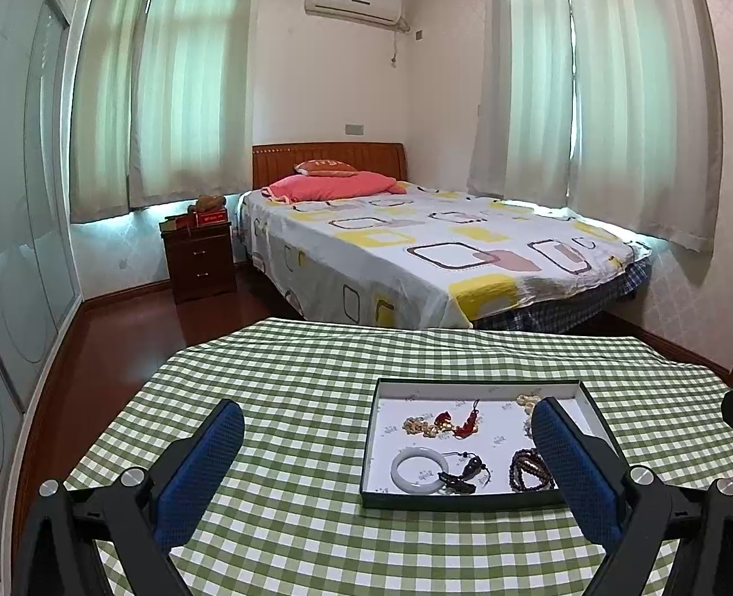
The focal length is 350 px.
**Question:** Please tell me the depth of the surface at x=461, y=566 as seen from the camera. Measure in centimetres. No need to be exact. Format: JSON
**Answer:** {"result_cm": 26}

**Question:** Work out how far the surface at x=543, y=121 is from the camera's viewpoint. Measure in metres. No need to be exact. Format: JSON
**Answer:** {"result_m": 1.69}

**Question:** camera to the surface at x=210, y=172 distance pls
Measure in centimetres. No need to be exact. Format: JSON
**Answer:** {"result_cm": 216}

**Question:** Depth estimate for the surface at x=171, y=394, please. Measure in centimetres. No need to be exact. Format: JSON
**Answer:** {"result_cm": 52}

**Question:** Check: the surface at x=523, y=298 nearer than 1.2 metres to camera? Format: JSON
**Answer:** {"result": true}

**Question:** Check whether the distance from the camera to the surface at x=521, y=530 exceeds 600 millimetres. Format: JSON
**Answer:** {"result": false}

